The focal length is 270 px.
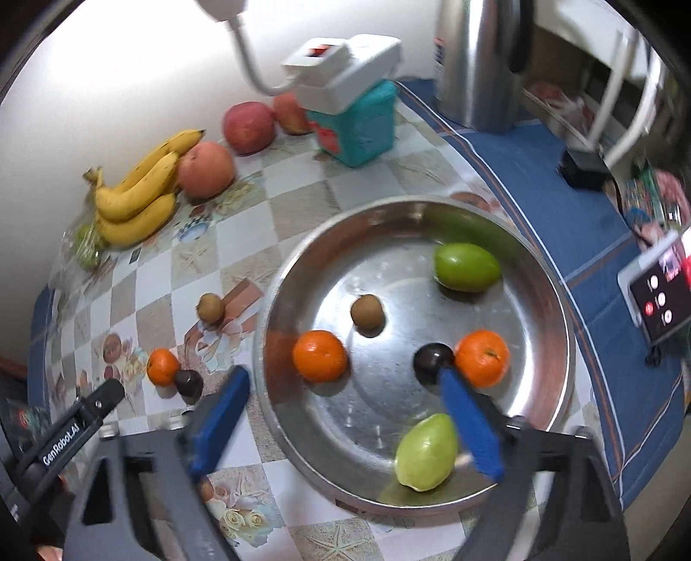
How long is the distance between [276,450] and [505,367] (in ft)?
0.578

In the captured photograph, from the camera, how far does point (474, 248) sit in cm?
17.4

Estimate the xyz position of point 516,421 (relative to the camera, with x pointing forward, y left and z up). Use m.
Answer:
(0.067, -0.057, -0.041)

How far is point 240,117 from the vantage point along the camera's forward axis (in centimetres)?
25.6

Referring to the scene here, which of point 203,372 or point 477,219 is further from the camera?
point 203,372

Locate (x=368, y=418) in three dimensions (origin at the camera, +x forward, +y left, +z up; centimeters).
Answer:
(17.6, -1.8, -8.7)

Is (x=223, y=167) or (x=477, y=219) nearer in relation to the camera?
(x=477, y=219)

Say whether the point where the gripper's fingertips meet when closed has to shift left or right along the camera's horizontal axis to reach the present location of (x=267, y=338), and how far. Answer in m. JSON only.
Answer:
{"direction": "left", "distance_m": 0.055}

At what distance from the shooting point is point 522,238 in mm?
169

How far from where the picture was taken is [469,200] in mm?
224

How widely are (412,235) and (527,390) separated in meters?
0.156

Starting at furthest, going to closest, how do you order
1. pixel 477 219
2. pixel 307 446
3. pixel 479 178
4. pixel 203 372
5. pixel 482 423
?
pixel 479 178 → pixel 203 372 → pixel 477 219 → pixel 307 446 → pixel 482 423

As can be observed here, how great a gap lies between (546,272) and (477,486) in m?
0.160

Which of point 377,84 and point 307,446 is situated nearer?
point 307,446

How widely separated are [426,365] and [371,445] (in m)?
0.070

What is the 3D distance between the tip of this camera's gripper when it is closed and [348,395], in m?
0.065

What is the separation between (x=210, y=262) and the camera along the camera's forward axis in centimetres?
24.5

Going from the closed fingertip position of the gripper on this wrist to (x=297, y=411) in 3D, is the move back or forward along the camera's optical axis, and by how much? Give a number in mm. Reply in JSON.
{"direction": "forward", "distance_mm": 42}

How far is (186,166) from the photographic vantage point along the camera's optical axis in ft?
0.789

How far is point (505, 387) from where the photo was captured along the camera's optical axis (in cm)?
16.4

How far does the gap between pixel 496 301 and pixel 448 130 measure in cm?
22.6

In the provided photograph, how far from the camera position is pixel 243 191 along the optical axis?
27.4 cm

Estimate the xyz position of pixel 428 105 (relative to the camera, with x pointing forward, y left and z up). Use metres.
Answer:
(0.292, -0.121, 0.273)

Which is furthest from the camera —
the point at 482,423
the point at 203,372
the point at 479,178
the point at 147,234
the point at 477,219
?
the point at 147,234

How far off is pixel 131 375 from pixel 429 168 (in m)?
0.399

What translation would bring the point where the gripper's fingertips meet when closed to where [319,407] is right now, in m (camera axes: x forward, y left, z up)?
(0.053, 0.019, -0.045)

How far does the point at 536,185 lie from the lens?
8.69 inches
